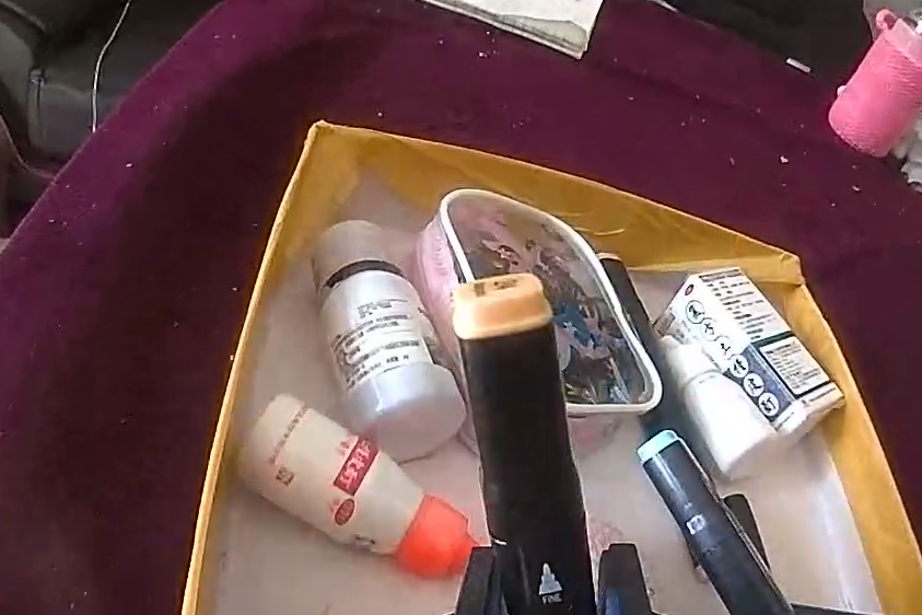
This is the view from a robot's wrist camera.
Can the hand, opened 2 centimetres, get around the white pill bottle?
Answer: no
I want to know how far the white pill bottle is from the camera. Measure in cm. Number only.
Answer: 17.9
